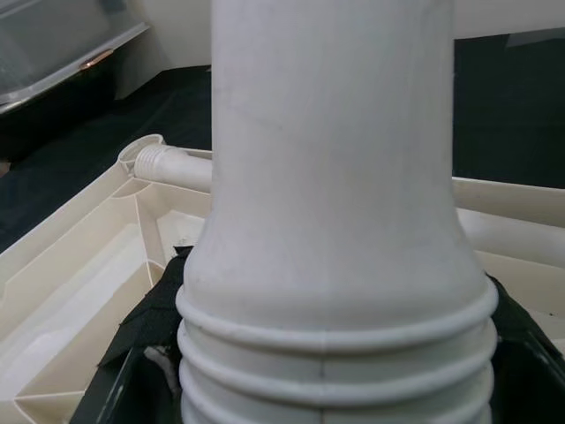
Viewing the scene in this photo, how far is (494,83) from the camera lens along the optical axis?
1.045 feet

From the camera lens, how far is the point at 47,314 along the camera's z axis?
281 millimetres

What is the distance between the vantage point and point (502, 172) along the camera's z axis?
0.239 metres

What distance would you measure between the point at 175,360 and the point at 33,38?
0.652 metres

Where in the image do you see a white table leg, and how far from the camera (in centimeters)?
[331, 177], 5.4 centimeters

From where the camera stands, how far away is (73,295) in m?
0.287

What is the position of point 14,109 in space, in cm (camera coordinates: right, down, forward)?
(-40.4, -15.5, 53.4)

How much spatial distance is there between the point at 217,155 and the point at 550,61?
14.84 inches

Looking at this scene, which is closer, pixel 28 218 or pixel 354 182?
pixel 354 182

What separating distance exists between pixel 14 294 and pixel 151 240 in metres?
0.122

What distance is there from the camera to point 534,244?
177mm

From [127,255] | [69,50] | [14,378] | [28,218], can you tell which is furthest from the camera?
[69,50]

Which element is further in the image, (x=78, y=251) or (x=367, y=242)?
(x=78, y=251)

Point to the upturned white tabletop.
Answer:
(79, 300)

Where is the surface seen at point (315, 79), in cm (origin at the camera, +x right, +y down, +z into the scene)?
(0.5, -2.0, 5.4)

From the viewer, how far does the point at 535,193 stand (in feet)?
0.635

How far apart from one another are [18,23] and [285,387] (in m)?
0.668

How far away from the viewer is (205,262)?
62mm

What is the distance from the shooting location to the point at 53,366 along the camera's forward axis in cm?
22.5
